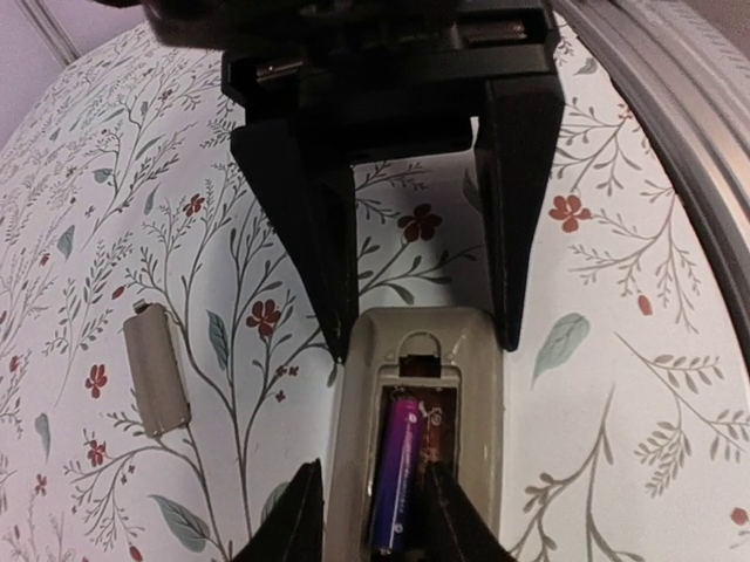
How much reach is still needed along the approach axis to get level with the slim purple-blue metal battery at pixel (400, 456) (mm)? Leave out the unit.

6

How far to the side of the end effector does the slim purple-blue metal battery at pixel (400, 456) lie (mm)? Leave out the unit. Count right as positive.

+7

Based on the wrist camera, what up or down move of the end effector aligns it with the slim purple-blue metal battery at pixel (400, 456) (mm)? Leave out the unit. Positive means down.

-2

